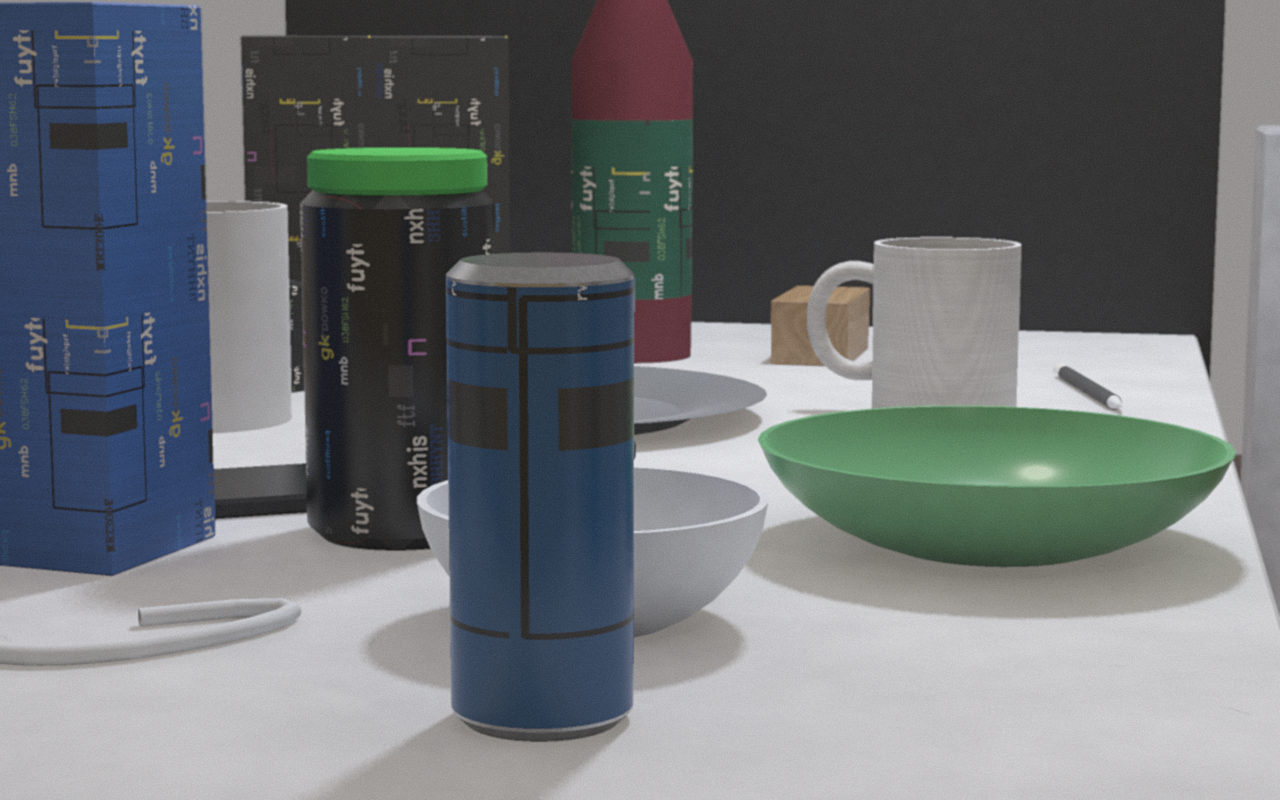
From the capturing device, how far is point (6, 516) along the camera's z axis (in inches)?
33.16

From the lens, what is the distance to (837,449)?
943 millimetres

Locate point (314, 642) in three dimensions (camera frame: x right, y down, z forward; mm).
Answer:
(-107, 80, 739)

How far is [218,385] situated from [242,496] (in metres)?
0.211

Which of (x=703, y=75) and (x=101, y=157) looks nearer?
(x=101, y=157)

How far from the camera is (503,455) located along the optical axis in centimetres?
61.8

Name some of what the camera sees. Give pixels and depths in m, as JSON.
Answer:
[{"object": "bowl", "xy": [995, 459], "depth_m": 0.959}, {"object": "jar", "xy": [382, 331], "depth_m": 0.855}]

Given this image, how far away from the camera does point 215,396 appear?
1.138m

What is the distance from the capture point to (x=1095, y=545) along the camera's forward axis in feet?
2.702

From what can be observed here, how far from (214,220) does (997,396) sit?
0.411 meters

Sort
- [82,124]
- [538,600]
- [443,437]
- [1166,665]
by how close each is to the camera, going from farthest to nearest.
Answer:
[443,437] > [82,124] > [1166,665] > [538,600]

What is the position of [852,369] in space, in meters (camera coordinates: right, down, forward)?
(0.114, -0.016, 1.208)

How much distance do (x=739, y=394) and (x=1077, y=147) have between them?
45.7 centimetres

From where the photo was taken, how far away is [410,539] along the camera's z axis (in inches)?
34.18

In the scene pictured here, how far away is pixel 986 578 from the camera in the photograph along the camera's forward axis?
83.0cm

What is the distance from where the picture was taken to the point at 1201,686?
0.690 m

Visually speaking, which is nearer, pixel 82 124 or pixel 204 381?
pixel 82 124

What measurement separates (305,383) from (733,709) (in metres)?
0.289
